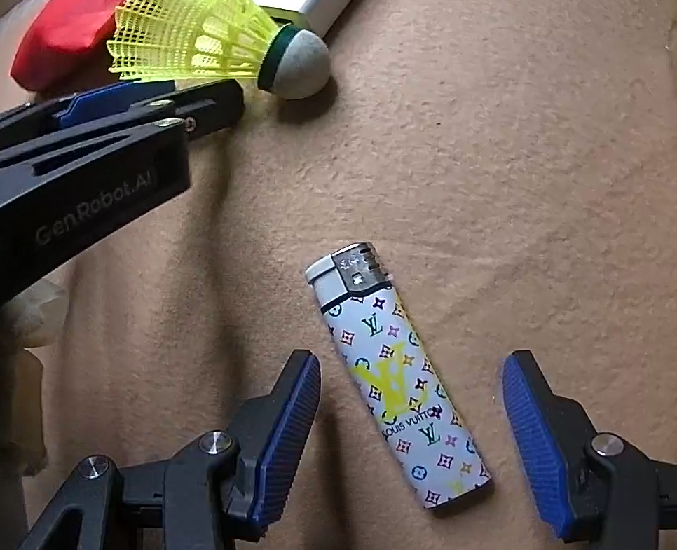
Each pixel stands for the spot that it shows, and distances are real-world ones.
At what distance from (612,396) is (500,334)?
4.0cm

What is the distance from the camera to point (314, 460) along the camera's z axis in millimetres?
132

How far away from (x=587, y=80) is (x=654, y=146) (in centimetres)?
3.3

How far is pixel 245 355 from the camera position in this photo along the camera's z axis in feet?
0.476

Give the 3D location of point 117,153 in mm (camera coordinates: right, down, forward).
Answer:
(-48, -25, 81)

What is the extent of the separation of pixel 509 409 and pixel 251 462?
0.225 ft

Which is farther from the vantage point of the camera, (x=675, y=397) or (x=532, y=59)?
(x=532, y=59)

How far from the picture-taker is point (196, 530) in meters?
0.059

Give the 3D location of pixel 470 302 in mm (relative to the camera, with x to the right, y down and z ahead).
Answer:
(39, 8, 124)

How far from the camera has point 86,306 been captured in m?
0.176

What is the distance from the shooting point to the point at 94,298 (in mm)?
175

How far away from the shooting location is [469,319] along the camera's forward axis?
0.123m

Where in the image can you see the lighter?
[401,379]

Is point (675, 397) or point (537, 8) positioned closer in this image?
point (675, 397)

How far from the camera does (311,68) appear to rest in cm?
13.9

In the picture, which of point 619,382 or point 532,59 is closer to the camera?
point 619,382

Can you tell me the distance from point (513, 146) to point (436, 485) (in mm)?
108

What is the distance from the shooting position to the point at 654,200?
0.354ft
